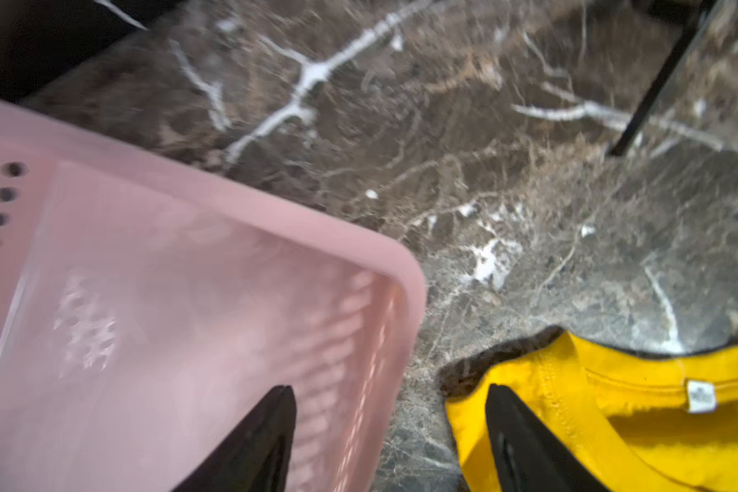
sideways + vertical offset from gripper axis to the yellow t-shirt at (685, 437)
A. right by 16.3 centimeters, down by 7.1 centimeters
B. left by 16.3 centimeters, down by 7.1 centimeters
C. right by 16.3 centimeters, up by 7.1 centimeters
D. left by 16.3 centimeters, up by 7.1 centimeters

A. right by 16.3 centimeters, down by 7.1 centimeters

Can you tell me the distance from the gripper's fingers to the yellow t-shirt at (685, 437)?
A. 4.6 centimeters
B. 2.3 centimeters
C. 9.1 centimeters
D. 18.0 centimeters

D. 18.0 centimeters

